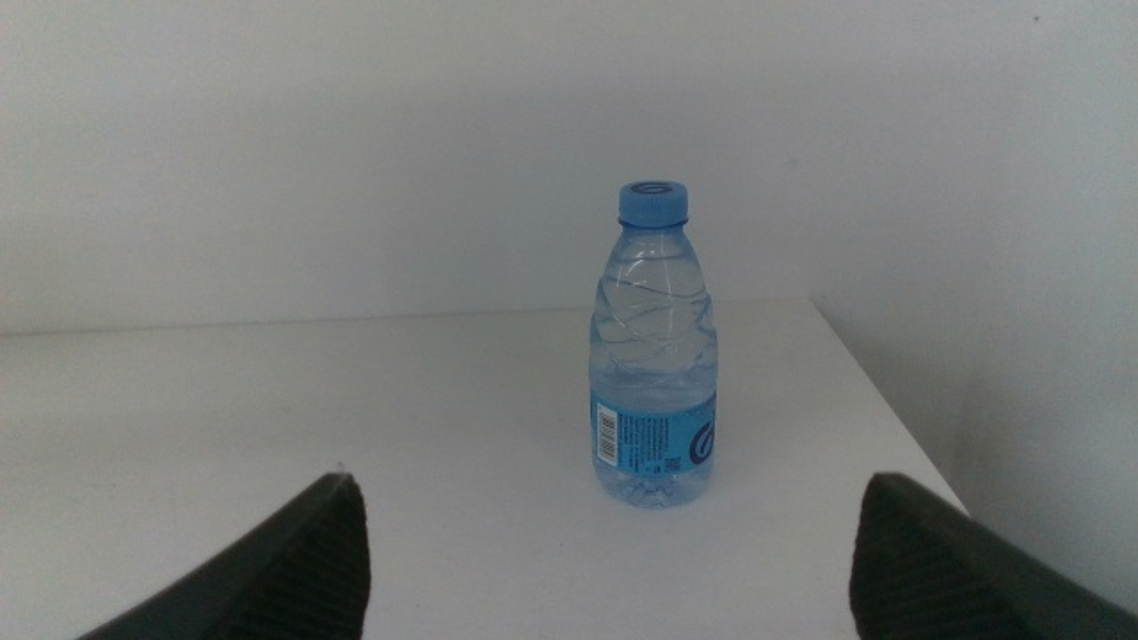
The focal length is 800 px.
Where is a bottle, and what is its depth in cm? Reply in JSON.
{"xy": [653, 344], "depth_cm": 39.0}
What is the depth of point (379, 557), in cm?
40.0
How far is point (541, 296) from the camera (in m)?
0.656
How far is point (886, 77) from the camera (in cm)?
58.3
